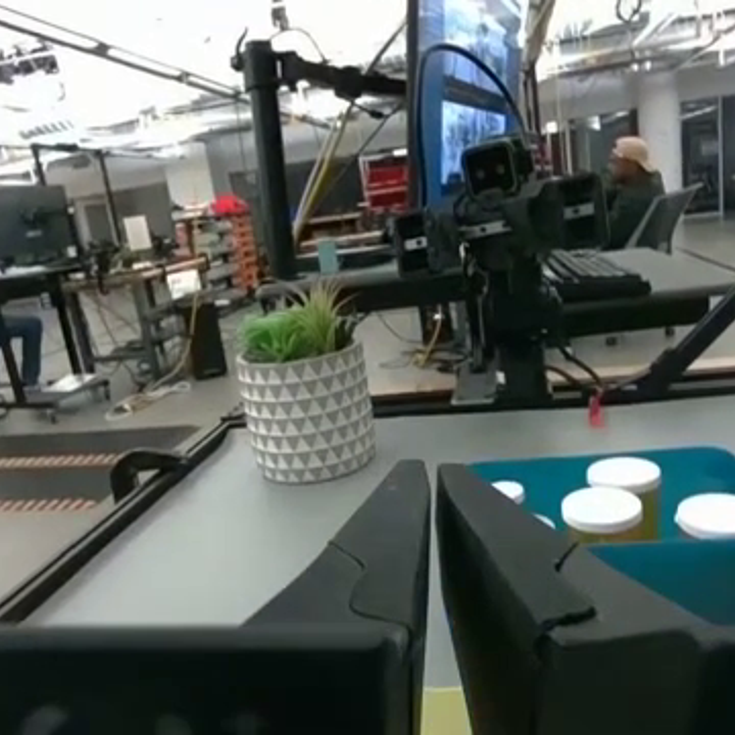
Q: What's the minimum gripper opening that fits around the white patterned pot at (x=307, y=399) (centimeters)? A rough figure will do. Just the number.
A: 10
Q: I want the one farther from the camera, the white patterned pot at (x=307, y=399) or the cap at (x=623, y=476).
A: white patterned pot
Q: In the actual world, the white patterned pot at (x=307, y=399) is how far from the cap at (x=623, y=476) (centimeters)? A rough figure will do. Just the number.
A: 27
